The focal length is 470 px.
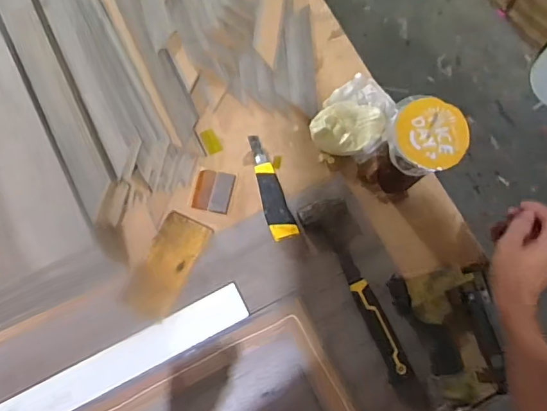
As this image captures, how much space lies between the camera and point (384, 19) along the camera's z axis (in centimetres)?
178.0

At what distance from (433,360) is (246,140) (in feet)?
1.411

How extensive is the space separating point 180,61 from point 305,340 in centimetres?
48.0

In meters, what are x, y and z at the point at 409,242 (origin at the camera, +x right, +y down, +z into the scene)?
(0.205, 0.056, 0.710)

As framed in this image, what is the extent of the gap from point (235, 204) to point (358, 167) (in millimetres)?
204

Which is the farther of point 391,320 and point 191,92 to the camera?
point 191,92

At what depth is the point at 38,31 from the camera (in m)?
0.680

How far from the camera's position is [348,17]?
6.037ft

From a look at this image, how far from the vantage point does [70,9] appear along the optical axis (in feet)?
2.436

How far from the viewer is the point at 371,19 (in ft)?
5.891

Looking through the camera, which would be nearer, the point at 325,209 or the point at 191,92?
the point at 325,209

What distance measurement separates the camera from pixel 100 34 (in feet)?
2.441

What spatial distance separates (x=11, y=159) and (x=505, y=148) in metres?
1.592

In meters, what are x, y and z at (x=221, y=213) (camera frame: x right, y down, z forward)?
(-0.079, 0.012, 0.718)

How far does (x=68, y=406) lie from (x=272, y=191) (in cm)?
41.5

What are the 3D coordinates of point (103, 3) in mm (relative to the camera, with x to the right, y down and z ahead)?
(-281, -332, 772)

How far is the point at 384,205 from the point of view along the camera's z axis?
0.731 meters

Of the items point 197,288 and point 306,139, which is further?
point 306,139

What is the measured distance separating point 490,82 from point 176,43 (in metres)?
1.360

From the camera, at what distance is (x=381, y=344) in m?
0.658

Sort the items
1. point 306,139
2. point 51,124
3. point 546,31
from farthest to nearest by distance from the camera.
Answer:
point 546,31 → point 306,139 → point 51,124

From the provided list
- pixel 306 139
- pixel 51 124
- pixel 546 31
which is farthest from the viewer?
pixel 546 31

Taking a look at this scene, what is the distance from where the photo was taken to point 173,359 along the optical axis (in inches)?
25.89
